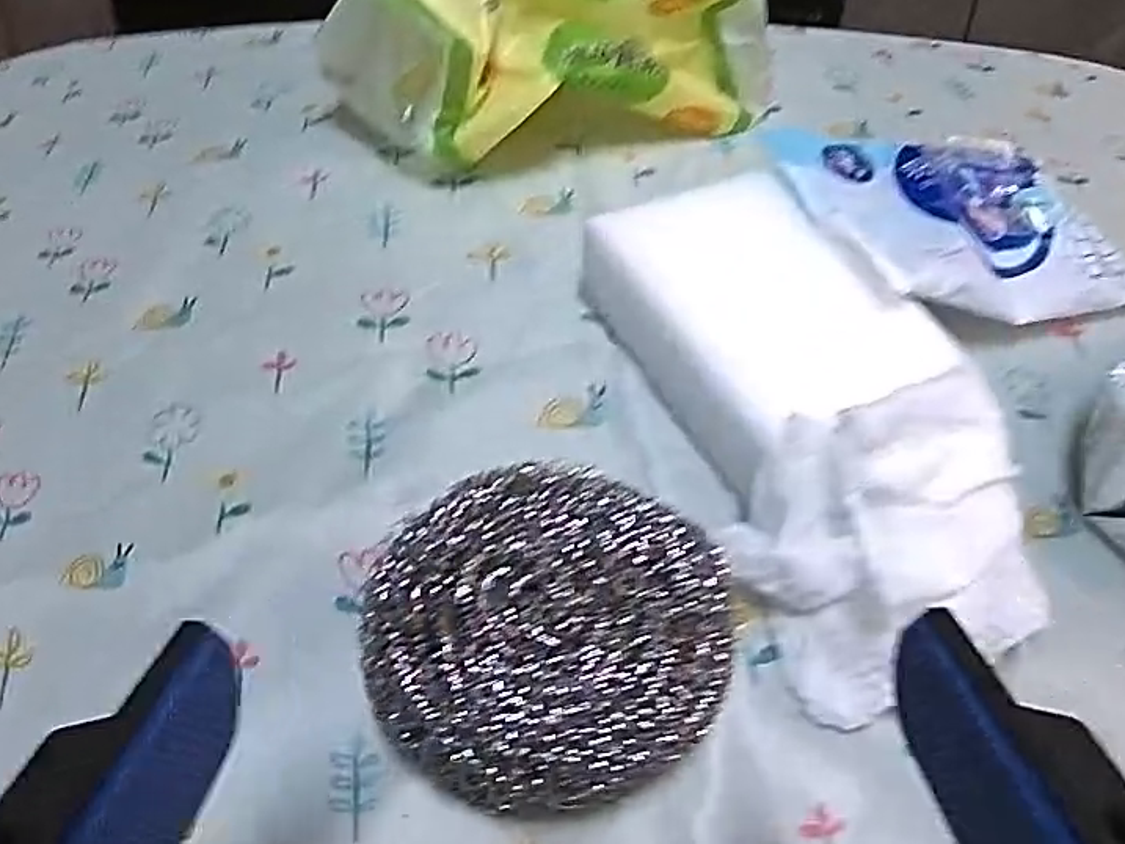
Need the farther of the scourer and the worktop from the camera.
worktop

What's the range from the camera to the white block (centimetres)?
24.9

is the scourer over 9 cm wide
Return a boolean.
false

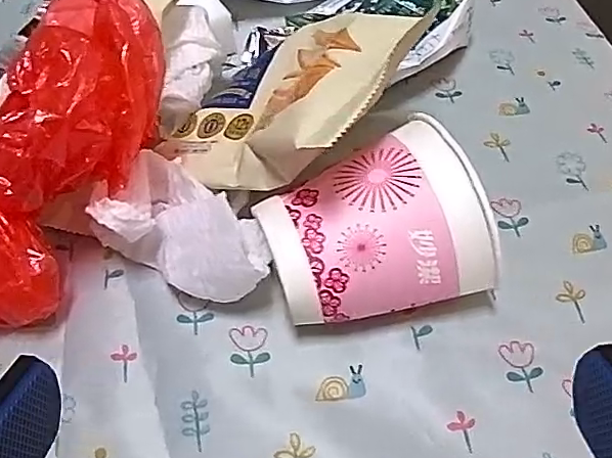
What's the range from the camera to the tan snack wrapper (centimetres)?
24.5

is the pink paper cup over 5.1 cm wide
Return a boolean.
true

